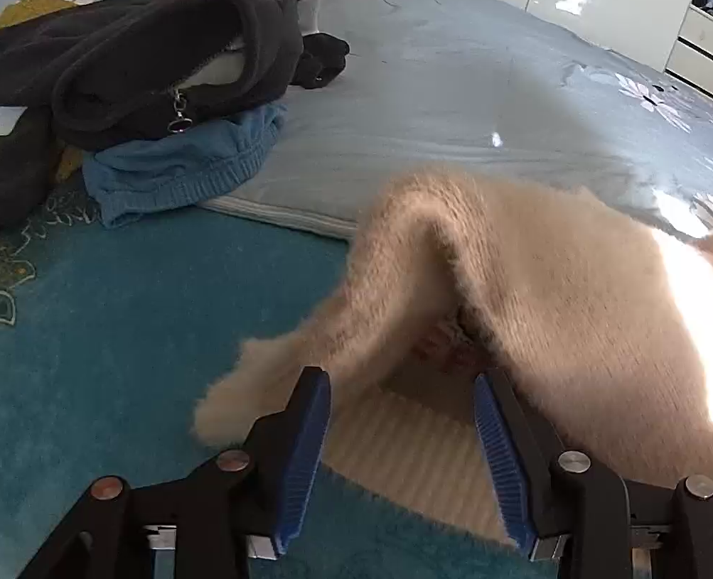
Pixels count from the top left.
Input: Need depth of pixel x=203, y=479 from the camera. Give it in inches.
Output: 2.9 inches
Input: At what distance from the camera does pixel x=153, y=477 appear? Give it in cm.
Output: 17.5 centimetres
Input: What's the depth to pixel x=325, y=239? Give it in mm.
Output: 311 millimetres
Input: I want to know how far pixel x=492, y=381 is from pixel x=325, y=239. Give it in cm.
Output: 22.1 centimetres
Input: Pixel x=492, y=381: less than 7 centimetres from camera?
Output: Nope
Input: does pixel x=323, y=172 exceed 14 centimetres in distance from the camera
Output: Yep
